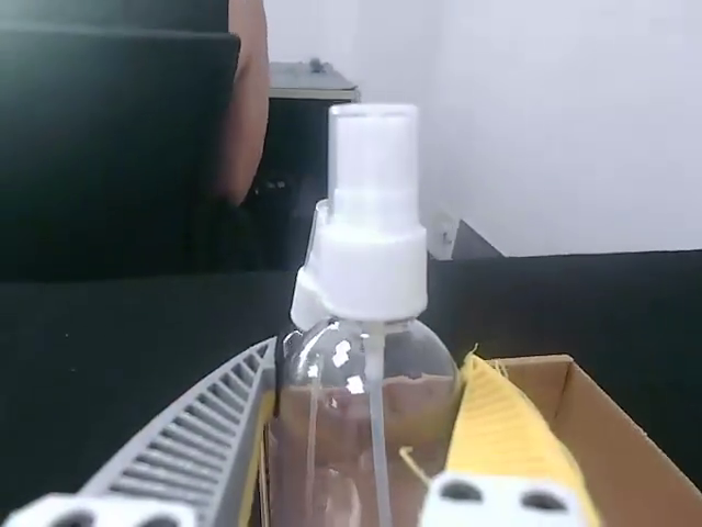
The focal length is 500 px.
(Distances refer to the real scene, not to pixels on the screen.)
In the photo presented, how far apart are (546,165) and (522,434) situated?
97.7 cm

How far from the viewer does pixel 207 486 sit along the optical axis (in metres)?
0.080

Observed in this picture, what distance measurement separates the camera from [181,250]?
0.649 meters

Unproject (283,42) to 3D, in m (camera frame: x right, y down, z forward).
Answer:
(-0.166, -0.659, 1.540)

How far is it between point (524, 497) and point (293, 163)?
1478 mm

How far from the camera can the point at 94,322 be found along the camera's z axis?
0.355 m

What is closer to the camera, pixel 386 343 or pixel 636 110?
pixel 386 343

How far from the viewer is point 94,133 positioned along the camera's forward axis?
0.524 m

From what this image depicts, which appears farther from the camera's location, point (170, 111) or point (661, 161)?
point (661, 161)

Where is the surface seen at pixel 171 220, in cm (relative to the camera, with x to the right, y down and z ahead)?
(-20.7, -4.5, 62.3)

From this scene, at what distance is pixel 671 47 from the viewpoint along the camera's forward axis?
0.703 m

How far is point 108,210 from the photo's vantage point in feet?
1.908

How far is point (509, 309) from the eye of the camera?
0.408 meters

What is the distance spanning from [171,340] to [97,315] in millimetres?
66

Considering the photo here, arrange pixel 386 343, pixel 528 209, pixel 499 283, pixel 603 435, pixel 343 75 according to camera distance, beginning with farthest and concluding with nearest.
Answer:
pixel 343 75, pixel 528 209, pixel 499 283, pixel 603 435, pixel 386 343

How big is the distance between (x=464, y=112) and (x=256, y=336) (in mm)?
1045

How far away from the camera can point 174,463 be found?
83 mm

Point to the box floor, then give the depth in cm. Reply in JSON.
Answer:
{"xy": [572, 405], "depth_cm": 24.1}
